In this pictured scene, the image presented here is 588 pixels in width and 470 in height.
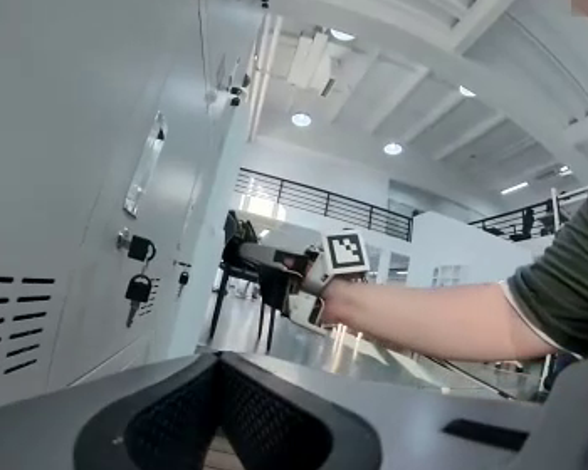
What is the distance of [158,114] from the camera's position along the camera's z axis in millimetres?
215

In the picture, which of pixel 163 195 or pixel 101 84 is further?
pixel 163 195

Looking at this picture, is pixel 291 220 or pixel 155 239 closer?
pixel 155 239

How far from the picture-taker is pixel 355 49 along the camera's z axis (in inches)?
187.68

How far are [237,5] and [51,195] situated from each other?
0.555 metres

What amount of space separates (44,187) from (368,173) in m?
8.446

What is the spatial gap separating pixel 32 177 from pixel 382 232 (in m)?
8.429

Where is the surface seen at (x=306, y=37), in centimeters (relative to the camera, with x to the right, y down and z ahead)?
(48.9, -394.2, 451.5)

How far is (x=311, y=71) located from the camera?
5.226 meters

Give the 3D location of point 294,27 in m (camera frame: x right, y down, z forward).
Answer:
(0.276, -4.084, 4.339)

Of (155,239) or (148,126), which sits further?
(155,239)

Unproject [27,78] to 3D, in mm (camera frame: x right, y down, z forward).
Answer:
(-106, -70, 58)

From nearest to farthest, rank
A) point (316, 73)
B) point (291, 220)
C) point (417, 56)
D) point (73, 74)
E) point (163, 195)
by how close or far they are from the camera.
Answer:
point (73, 74)
point (163, 195)
point (417, 56)
point (316, 73)
point (291, 220)

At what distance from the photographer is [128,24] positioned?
116 millimetres

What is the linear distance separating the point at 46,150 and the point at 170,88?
7.22 inches

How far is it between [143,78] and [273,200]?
283.80 inches

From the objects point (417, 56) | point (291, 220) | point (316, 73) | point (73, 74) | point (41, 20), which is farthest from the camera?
point (291, 220)

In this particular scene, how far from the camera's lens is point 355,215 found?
787.3 centimetres

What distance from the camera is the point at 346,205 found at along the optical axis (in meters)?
7.852

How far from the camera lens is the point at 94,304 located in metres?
0.174

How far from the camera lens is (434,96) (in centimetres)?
547.1

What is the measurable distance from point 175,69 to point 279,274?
0.322m

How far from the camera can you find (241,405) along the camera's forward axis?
0.087 meters
